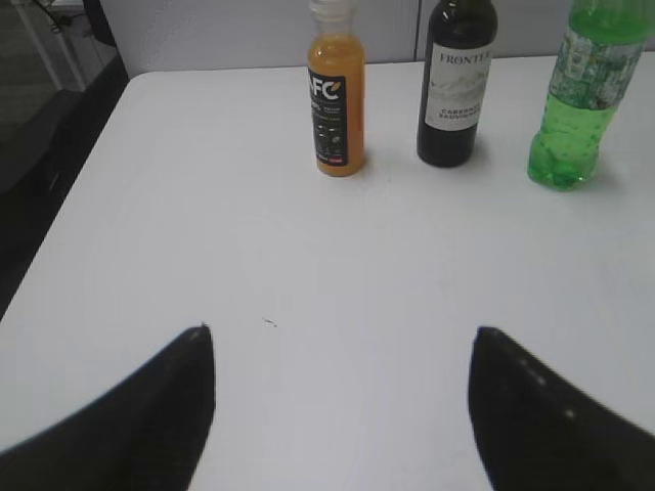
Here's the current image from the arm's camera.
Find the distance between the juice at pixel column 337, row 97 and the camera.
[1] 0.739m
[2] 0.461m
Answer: [2] 0.461m
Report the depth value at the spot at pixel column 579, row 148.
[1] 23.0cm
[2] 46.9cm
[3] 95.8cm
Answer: [2] 46.9cm
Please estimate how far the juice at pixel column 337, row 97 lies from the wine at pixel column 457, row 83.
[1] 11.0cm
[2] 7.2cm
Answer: [1] 11.0cm
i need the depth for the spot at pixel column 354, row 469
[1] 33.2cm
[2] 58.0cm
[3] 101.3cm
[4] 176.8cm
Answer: [1] 33.2cm
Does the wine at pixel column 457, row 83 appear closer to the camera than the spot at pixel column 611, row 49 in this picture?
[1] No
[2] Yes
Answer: [1] No
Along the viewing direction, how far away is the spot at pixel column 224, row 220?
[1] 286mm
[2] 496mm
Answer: [2] 496mm
